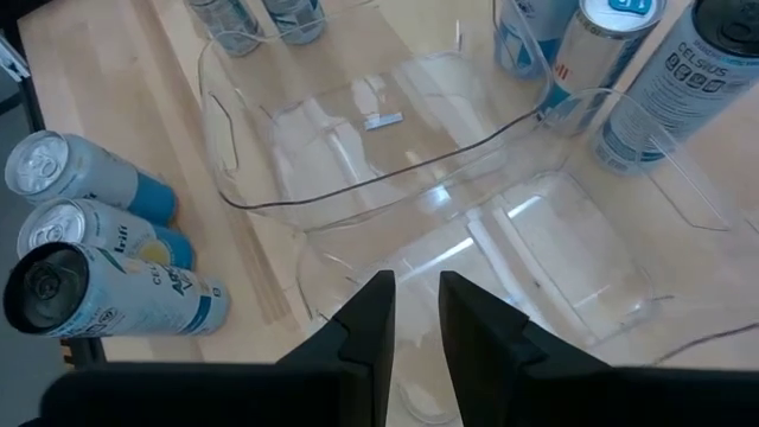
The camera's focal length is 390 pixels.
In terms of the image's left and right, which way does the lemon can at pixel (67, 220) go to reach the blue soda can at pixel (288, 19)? Right
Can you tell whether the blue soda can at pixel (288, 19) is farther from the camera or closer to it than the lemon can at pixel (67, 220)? Farther
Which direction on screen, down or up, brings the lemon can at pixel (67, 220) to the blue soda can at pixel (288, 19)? Up
